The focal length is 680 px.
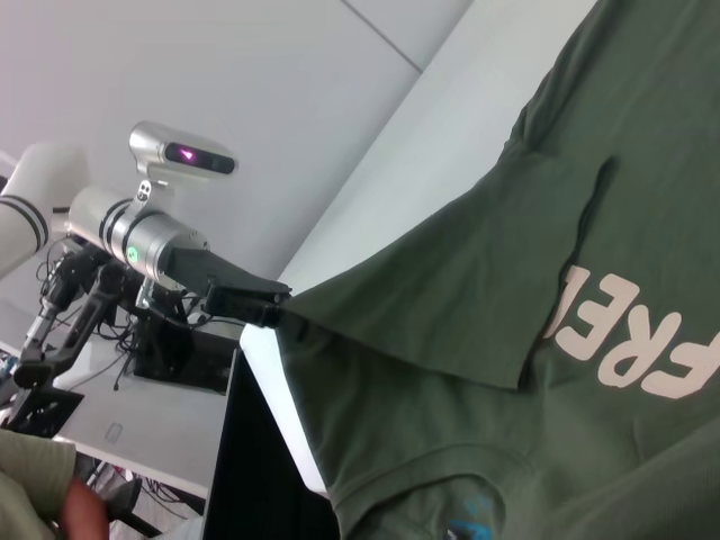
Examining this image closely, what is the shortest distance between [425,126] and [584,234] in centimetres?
38.0

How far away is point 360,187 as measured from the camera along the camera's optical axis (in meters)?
0.853

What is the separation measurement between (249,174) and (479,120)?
34.8 cm

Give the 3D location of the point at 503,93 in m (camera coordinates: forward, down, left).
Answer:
(0.668, -0.175, -0.133)

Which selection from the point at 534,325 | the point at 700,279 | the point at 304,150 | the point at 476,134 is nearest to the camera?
the point at 700,279

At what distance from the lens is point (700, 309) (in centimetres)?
34.0

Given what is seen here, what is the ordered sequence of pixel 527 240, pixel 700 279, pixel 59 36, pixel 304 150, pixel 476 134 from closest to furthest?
pixel 700 279 → pixel 527 240 → pixel 476 134 → pixel 59 36 → pixel 304 150

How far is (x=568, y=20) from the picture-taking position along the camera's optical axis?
64.3 cm

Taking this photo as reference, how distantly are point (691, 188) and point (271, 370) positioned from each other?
18.46 inches

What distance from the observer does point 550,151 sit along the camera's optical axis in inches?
20.72

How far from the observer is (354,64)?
900 mm

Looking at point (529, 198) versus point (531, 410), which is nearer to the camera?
point (531, 410)

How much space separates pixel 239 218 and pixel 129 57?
0.766 feet

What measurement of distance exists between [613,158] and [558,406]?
18.3 cm

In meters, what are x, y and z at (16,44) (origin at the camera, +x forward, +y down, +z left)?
(0.784, -0.261, 0.400)

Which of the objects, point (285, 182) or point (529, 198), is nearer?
point (529, 198)

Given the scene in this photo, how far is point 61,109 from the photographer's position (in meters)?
0.816

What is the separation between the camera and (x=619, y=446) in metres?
0.333

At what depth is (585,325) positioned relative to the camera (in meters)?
0.397

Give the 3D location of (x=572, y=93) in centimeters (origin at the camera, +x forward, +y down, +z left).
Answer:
(54.7, -14.3, -16.3)

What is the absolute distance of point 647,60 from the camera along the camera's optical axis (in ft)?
1.622

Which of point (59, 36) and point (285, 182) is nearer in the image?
point (59, 36)

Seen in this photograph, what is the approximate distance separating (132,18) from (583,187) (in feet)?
1.953
